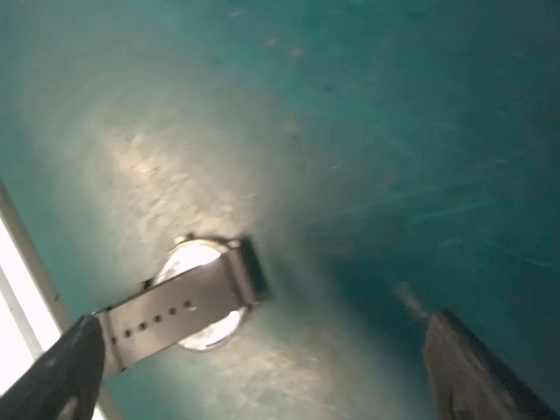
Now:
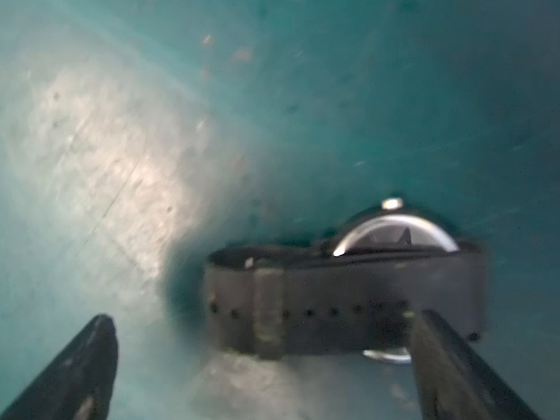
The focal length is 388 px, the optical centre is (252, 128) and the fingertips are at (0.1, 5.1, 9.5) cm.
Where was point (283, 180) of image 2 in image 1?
[322, 139]
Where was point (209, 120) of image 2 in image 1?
[269, 97]
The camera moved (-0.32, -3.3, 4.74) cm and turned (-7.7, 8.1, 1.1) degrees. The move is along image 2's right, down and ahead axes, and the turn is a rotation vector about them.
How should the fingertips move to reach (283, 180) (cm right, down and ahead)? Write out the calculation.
In image 1: (322, 139)
Lens distortion: small
With the camera's turn undone = (322, 139) rotated by (7.7, -8.1, -1.1) degrees = (266, 86)
Disparity in y = 86 − 180 = -94 px
Pixels from centre = 86 − 128 = -42 px
Depth = (focal length × move down − pixels from centre × move ahead) / disparity = (388 × (-3.3) − (-42) × 4.74) / (-94) = (-1280.4 − (-199.08)) / (-94) = -1081.32 / (-94) = 11.5 cm
Right of the camera = (x − centre x) × depth / focal length = (283 − 252) × 11.5 / 388 = 0.9 cm
Down from the camera = (y − centre y) × depth / focal length = (180 − 128) × 11.5 / 388 = 1.5 cm
From the fingertips = (right, down, depth) − fingertips = (0.9, 1.5, 11.5) − (0.1, 5.1, 9.5) = (0.8, -3.6, 2.0) cm
Between the fingers? no
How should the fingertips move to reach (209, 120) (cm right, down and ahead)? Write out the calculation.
In image 1: (269, 97)
Lens distortion: small
With the camera's turn undone = (269, 97) rotated by (7.7, -8.1, -1.1) degrees = (213, 44)
Disparity in y = 44 − 120 = -76 px
Pixels from centre = 44 − 128 = -84 px
Depth = (focal length × move down − pixels from centre × move ahead) / disparity = (388 × (-3.3) − (-84) × 4.74) / (-76) = (-1280.4 − (-398.16)) / (-76) = -882.24 / (-76) = 11.6 cm
Right of the camera = (x − centre x) × depth / focal length = (209 − 252) × 11.6 / 388 = -1.3 cm
Down from the camera = (y − centre y) × depth / focal length = (120 − 128) × 11.6 / 388 = -0.2 cm
From the fingertips = (right, down, depth) − fingertips = (-1.3, -0.2, 11.6) − (0.1, 5.1, 9.5) = (-1.4, -5.3, 2.1) cm
Between the fingers? no
